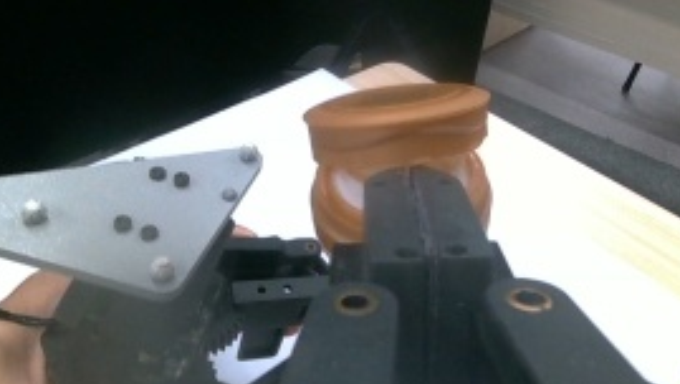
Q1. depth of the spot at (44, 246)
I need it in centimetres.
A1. 13.0 cm

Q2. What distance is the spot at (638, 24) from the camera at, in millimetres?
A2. 1315 mm

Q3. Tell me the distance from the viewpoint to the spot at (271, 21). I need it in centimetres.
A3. 103.1 cm

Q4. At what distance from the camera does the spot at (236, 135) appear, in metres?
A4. 0.530 m

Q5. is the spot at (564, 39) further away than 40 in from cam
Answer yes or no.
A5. Yes

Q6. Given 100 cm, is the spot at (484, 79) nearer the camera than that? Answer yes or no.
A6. No

